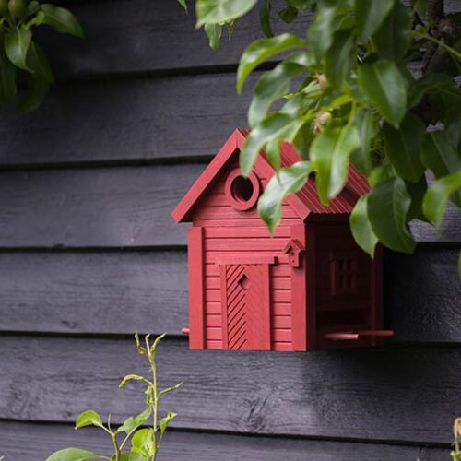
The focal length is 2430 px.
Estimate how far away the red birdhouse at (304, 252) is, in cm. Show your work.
Opposite edges: (243, 129), (243, 350)
True size: about 24.3 cm
Apparent size = 350 - 129 = 221 px
Distance from the camera = focal length * true size / apparent size = 2430 * 24.3 / 221 = 267.2 cm
